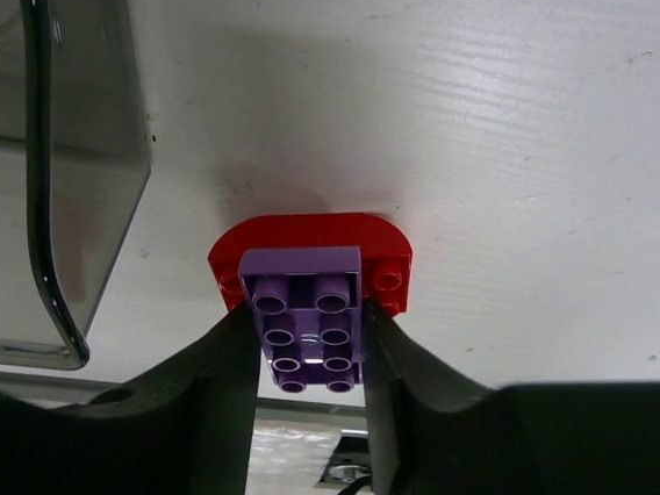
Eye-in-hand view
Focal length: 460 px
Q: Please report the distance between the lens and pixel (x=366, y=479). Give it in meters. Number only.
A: 0.332
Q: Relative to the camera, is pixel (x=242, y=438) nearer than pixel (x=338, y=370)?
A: yes
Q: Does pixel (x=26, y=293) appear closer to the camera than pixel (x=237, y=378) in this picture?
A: no
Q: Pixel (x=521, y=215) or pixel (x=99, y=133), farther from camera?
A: pixel (x=521, y=215)
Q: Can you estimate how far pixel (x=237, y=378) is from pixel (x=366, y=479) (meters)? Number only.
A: 0.273
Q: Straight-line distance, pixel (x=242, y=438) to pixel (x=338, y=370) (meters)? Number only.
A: 0.045
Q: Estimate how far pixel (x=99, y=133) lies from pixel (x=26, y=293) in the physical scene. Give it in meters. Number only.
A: 0.101
